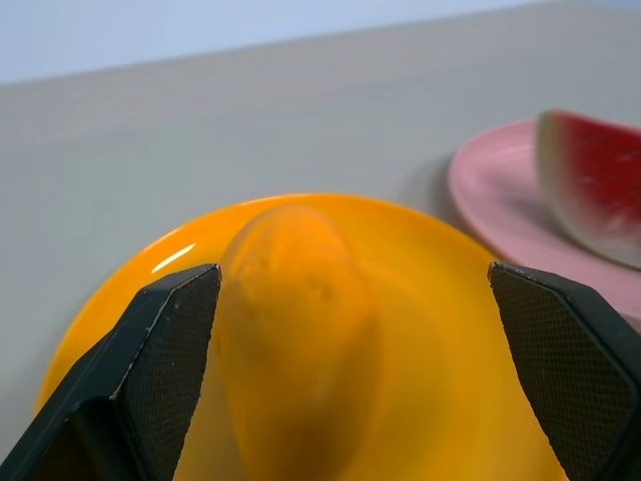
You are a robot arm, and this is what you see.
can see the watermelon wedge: Yes
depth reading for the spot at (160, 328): 6.8 cm
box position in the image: Not visible
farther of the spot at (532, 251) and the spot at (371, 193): The spot at (371, 193)
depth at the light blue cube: Not in this picture
